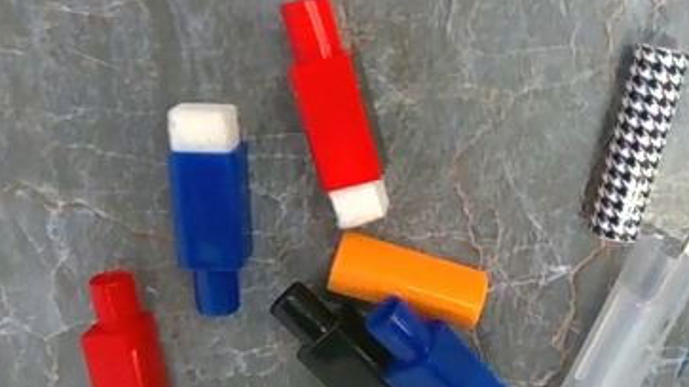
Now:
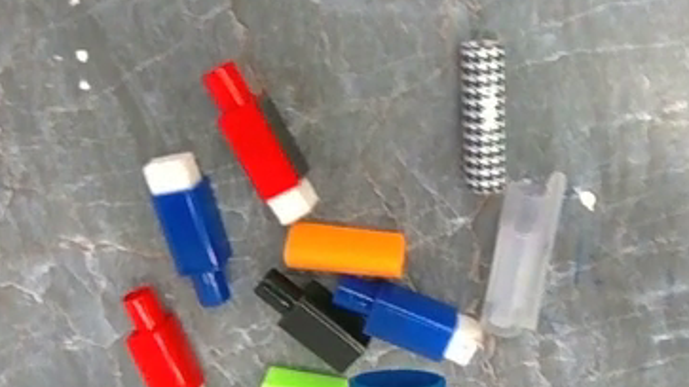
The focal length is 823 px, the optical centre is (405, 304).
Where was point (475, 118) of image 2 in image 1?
[631, 142]
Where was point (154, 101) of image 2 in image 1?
[200, 27]
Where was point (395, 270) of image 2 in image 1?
[470, 314]
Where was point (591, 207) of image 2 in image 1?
out of view
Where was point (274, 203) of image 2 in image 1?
[338, 198]
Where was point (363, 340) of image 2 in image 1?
out of view
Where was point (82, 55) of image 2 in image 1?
out of view
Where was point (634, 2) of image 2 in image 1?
out of view
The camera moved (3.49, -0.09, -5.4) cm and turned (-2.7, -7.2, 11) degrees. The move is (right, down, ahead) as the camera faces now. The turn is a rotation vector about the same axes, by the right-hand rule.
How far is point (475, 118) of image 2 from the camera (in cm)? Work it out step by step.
In image 1: (631, 142)
Lens distortion: small
With the camera's turn undone = (631, 142) rotated by (2.7, 7.2, -11) degrees = (708, 41)
Shift in x = 708 - 475 = 233 px
Pixels from centre = 708 - 405 = 303 px
Depth = (focal length * move right - pixels from centre * move ahead) / shift = (823 * 3.49 - 303 * (-5.4)) / 233 = (2872.27 - (-1636.2)) / 233 = 4508.47 / 233 = 19.3 cm
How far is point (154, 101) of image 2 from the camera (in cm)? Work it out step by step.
In image 1: (200, 27)
Lens distortion: small
With the camera's turn undone = (200, 27) rotated by (2.7, 7.2, -11) degrees = (252, 26)
Shift in x = 252 - 154 = 98 px
Pixels from centre = 252 - 405 = -153 px
Depth = (focal length * move right - pixels from centre * move ahead) / shift = (823 * 3.49 - (-153) * (-5.4)) / 98 = (2872.27 - 826.2) / 98 = 2046.07 / 98 = 20.9 cm
